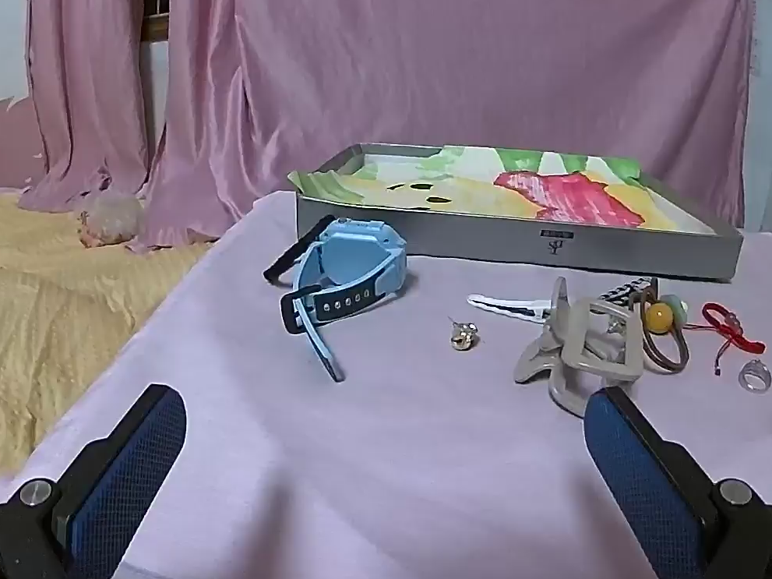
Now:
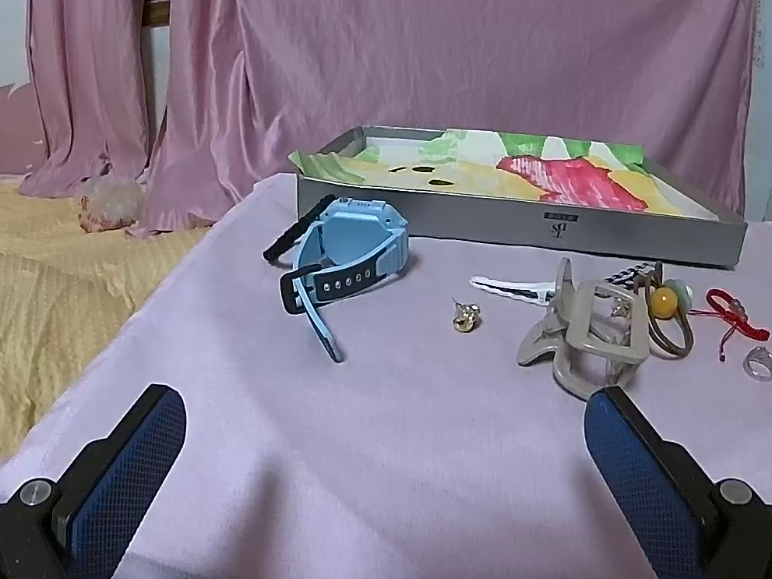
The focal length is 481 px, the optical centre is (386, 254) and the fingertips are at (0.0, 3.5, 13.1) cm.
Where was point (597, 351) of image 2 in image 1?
[592, 369]
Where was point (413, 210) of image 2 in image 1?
[411, 229]
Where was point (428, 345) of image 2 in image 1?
[426, 364]
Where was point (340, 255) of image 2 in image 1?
[340, 275]
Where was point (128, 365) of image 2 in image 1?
[130, 382]
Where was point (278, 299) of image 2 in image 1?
[279, 319]
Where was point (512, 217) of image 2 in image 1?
[508, 236]
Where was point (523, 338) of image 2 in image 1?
[519, 356]
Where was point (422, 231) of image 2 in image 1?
[420, 249]
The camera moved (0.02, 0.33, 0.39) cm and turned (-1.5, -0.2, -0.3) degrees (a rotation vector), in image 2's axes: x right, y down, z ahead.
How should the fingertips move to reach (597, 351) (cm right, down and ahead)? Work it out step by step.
In image 1: (592, 369)
Lens distortion: too large to triangulate
Depth by eye ≈ 17.4 cm
Right of the camera ≈ 8.3 cm
Down from the camera ≈ 3.8 cm
From the fingertips = (right, down, depth) - fingertips = (8.3, 3.8, 17.4) - (0.0, 3.5, 13.1) = (8.3, 0.3, 4.3) cm
Between the fingers? no
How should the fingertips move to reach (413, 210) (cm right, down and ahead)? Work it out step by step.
In image 1: (411, 229)
Lens distortion: small
Without the rotation = (411, 229) rotated by (1.5, 0.2, 0.3) degrees = (413, 216)
Disparity in y = 216 - 210 = 6 px, too small to triangulate
Depth by eye ≈ 31.7 cm
Right of the camera = (x - centre x) · depth / focal length = (413 - 386) · 31.7 / 481 = 1.8 cm
Down from the camera = (y - centre y) · depth / focal length = (210 - 254) · 31.7 / 481 = -2.9 cm
From the fingertips = (right, down, depth) - fingertips = (1.8, -2.9, 31.7) - (0.0, 3.5, 13.1) = (1.8, -6.4, 18.6) cm
Between the fingers? no
